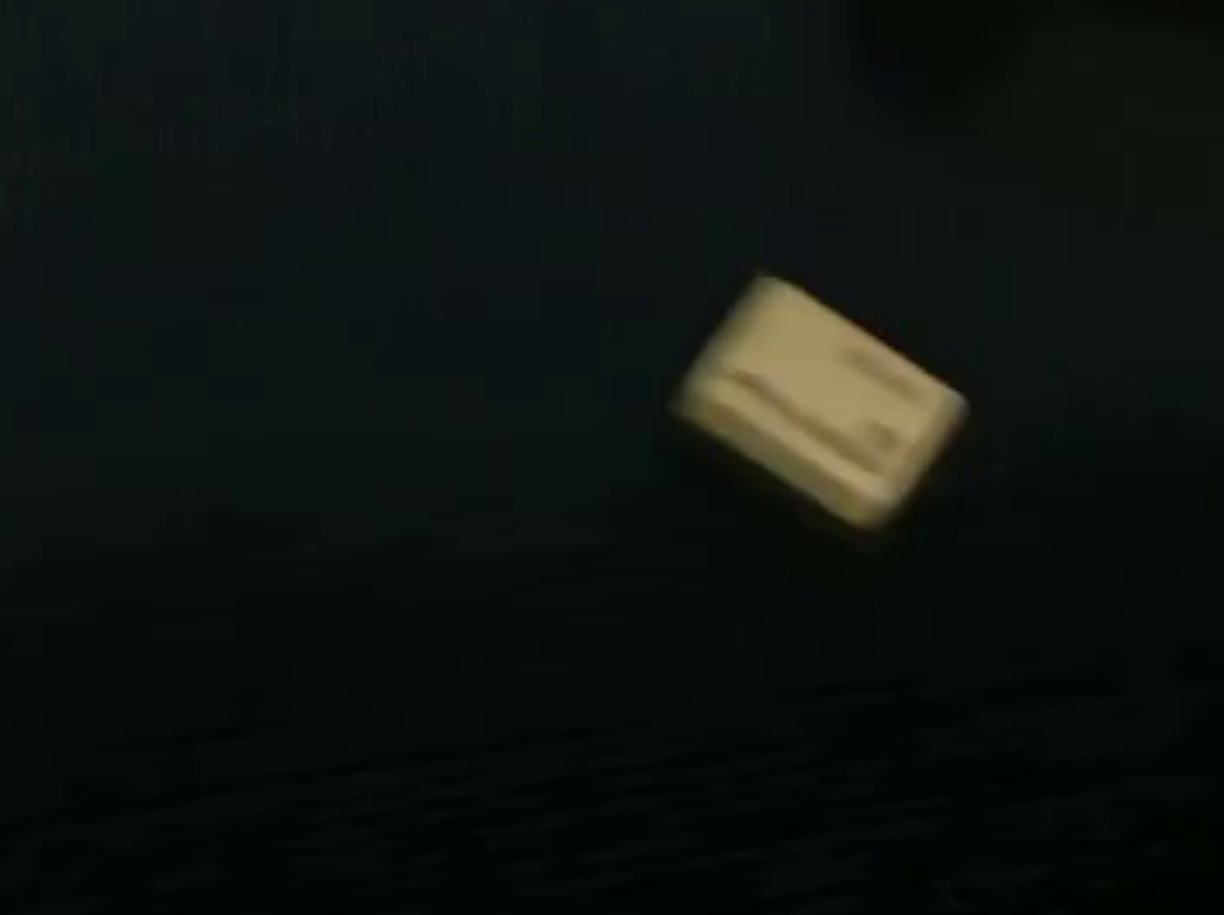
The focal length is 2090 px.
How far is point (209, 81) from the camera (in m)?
0.336
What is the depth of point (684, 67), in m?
0.347
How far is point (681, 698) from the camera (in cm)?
31.4
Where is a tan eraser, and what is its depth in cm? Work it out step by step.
Location: (799, 389)
Opposite edges: (718, 337), (923, 473)
Span in the image = √((923 - 718)² + (473 - 337)²) = 246 px
True span ≈ 3.8 cm
Depth = focal length × true span / span in the image = 2090 × 3.8 / 246 = 32.3 cm
